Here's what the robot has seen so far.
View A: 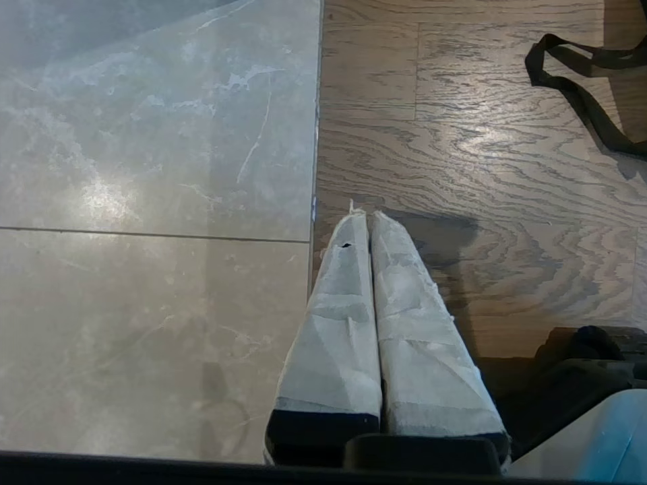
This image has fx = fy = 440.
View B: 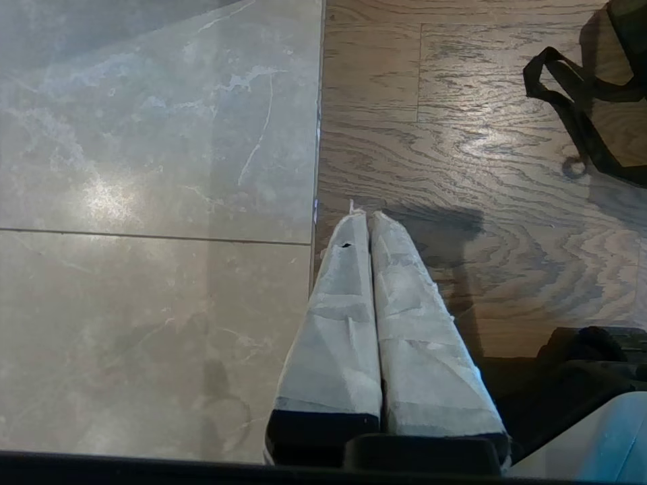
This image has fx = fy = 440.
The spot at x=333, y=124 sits 55.9 centimetres from the camera.
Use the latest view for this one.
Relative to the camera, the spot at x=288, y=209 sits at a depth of 56.3 centimetres.
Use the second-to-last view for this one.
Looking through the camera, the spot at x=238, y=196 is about 56.6 centimetres away.
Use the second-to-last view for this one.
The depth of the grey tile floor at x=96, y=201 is 57.1 centimetres.
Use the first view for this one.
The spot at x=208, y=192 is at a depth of 56.6 centimetres.
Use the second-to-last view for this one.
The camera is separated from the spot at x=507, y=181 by 55.3 centimetres.
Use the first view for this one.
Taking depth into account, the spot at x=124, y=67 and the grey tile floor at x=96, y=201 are 18.0 centimetres apart.
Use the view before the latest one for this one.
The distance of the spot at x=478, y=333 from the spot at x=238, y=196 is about 36.3 centimetres.
